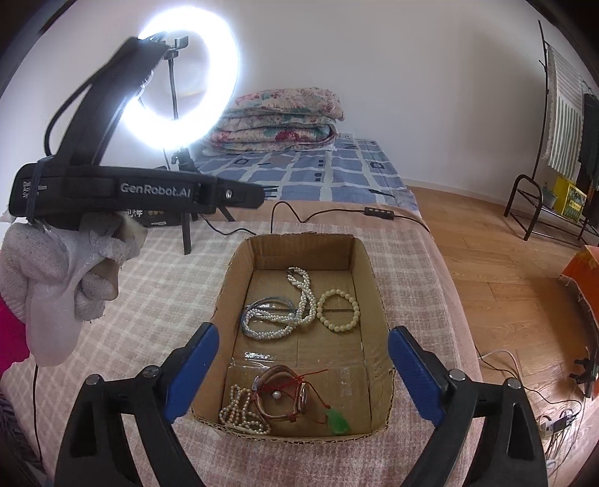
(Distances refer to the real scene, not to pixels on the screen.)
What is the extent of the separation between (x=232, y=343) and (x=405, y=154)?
161.5cm

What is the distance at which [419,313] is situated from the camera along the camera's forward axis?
11.04 inches

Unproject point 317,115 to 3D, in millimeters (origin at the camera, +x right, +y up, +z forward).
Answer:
(73, 656, 894)

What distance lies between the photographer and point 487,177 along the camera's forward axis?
1.279 m

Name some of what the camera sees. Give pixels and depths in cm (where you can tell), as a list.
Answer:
- blue checked sheet [311, 176]: 75.4 cm
- pink sleeve [11, 333]
- green pendant [338, 421]: 18.3 cm
- white knit glove [57, 284]
- brown cardboard box [369, 277]: 27.1 cm

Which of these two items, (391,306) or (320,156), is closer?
(391,306)

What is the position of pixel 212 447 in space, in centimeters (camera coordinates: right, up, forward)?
(-9.1, -19.2, 16.5)

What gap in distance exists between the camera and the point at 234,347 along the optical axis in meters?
0.259

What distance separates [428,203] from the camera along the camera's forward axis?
4.244 feet

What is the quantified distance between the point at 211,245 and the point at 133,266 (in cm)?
18.2

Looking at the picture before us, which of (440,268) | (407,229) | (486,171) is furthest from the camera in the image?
(486,171)

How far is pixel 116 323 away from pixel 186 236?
0.715ft

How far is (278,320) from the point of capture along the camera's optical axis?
0.281m

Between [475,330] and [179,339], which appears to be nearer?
[179,339]

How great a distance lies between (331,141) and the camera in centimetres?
100.0

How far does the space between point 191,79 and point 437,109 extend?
150.6 cm

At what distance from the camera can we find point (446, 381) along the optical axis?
63 millimetres

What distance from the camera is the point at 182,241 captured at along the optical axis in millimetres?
447
